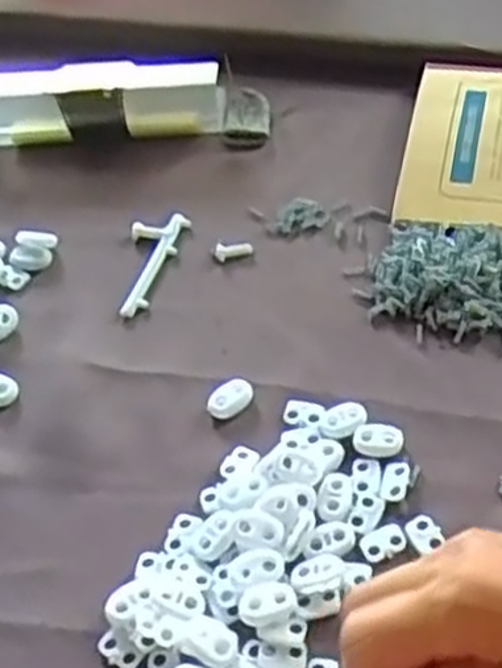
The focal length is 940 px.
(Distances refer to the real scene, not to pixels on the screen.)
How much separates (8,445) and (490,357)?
232mm

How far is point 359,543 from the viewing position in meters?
0.396

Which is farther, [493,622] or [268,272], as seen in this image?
[268,272]

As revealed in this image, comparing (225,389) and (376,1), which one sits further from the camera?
(376,1)

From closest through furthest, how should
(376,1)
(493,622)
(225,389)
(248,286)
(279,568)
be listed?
(493,622), (279,568), (225,389), (248,286), (376,1)

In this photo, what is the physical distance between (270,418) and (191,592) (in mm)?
94

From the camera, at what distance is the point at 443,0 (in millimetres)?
645

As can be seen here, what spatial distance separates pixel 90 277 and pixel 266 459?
16.5cm

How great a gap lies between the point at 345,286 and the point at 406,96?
171 mm

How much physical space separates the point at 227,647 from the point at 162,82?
1.161 ft

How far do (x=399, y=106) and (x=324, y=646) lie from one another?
354 mm

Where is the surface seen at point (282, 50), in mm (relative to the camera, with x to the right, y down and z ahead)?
(22, -198, 651)

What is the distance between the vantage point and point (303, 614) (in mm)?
376

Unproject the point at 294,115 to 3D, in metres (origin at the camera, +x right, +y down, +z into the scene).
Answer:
(0.028, -0.142, 0.606)

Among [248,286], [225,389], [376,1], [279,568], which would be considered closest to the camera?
[279,568]

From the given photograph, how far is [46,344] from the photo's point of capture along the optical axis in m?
0.498

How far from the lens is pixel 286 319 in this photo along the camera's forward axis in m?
0.486

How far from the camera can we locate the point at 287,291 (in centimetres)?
50.0

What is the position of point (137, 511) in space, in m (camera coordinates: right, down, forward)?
(-0.048, 0.077, 0.427)

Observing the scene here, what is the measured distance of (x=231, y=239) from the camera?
1.740ft

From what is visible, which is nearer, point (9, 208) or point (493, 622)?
point (493, 622)

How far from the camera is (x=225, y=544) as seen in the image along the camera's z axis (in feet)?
1.316

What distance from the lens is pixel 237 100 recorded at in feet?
2.002
